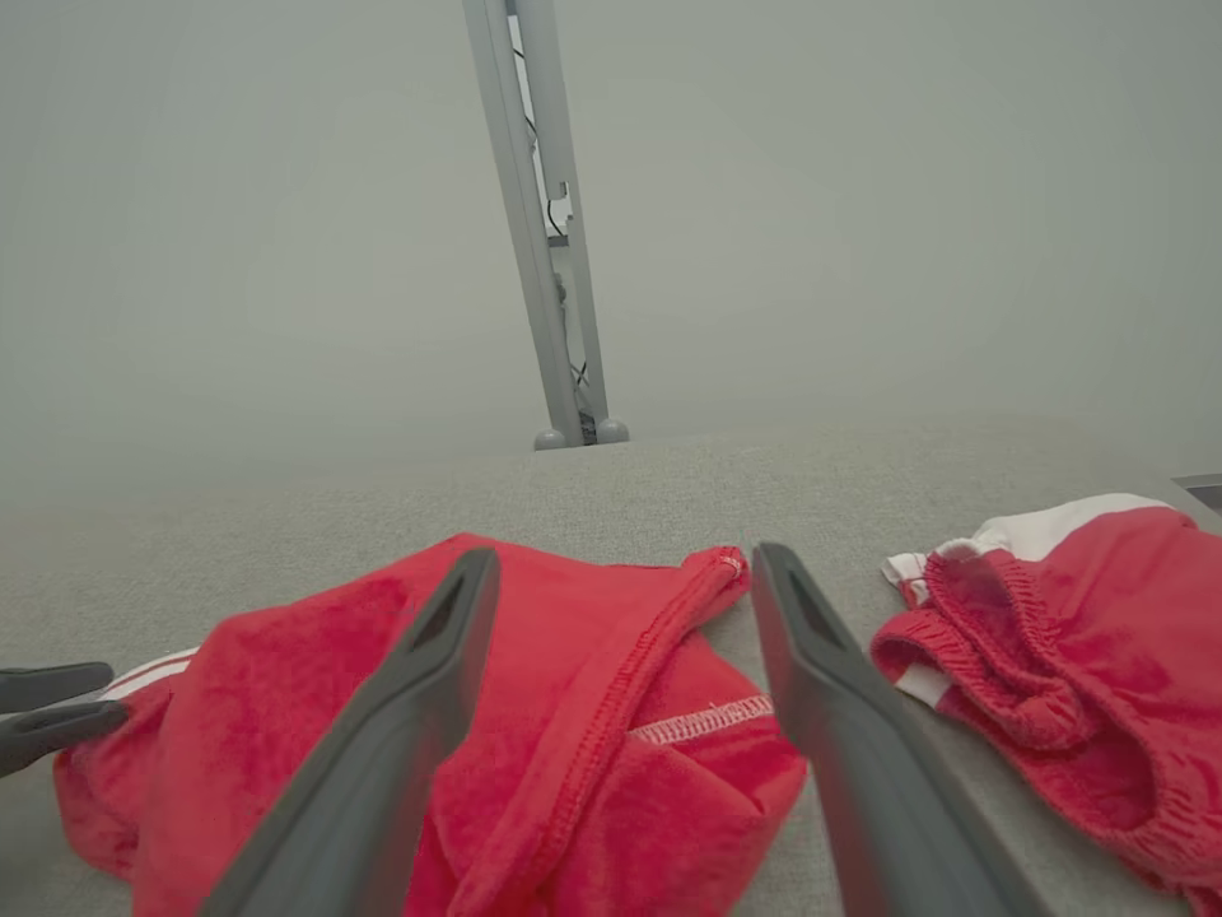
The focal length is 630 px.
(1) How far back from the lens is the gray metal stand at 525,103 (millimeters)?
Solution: 587 millimetres
